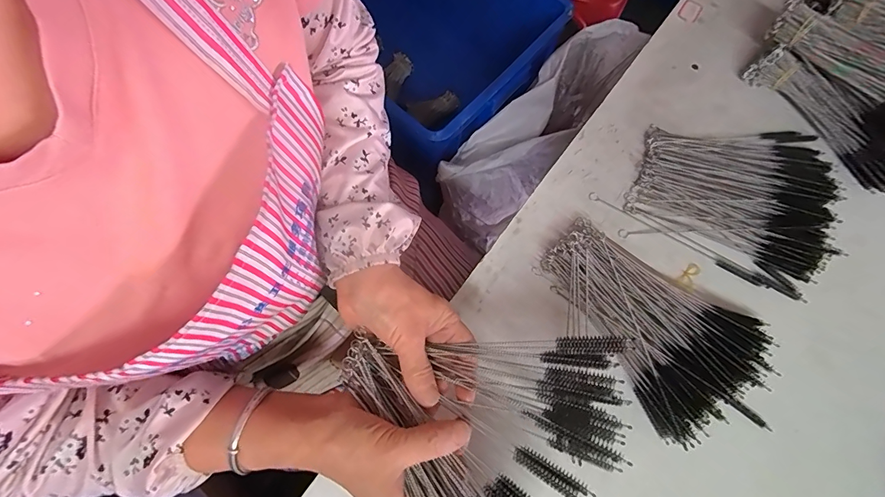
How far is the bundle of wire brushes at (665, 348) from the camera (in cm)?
38.4
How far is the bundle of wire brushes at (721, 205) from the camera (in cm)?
44.3
